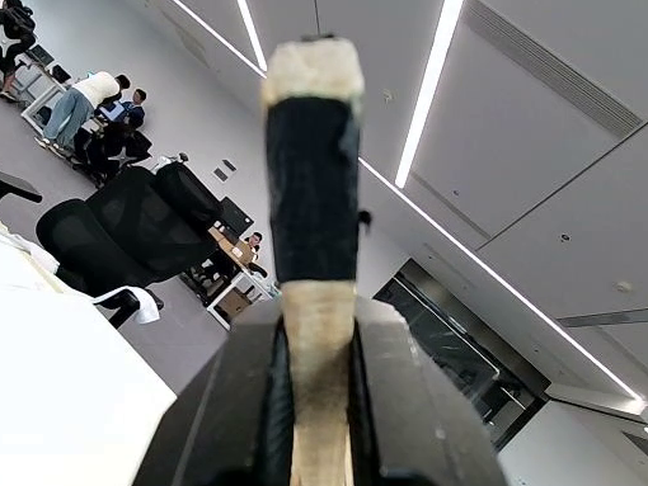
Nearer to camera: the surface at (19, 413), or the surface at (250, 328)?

the surface at (250, 328)

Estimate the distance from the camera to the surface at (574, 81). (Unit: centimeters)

about 189.0 centimeters

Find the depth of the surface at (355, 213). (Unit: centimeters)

about 6.3 centimeters

